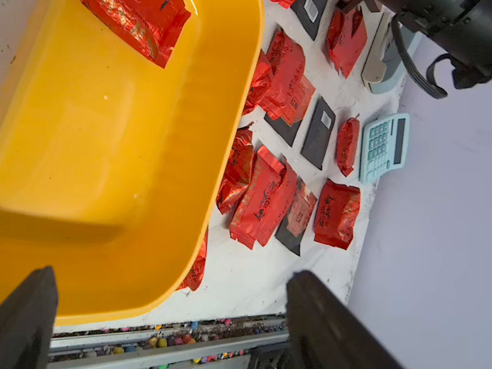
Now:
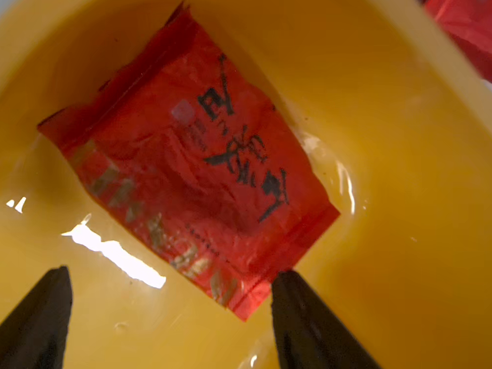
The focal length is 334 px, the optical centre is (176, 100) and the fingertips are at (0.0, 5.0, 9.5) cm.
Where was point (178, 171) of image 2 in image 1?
out of view
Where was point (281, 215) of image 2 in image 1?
[168, 8]
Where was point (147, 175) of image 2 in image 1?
out of view
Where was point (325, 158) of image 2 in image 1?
out of view
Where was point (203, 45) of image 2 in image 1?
out of view
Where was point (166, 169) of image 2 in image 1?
out of view
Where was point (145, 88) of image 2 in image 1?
out of view
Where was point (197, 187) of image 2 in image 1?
out of view
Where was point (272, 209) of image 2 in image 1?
[164, 5]
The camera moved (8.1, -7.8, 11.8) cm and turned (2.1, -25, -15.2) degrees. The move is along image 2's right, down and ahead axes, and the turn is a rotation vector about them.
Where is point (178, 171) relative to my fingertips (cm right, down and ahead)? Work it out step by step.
In image 1: out of view, so can't triangulate
Estimated depth ≈ 9.8 cm
Right of the camera ≈ 0.1 cm
Down from the camera ≈ 1.9 cm
From the fingertips = (right, down, depth) - fingertips = (0.1, 1.9, 9.8) - (0.0, 5.0, 9.5) = (0.1, -3.1, 0.3) cm
Between the fingers? no
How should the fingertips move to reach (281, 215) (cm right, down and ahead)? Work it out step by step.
In image 1: (168, 8)
Lens distortion: small, but non-square pixels can throw off triangulation
Estimated depth ≈ 11.2 cm
Right of the camera ≈ 3.5 cm
Down from the camera ≈ 3.6 cm
From the fingertips = (right, down, depth) - fingertips = (3.5, 3.6, 11.2) - (0.0, 5.0, 9.5) = (3.5, -1.4, 1.7) cm
Between the fingers? no
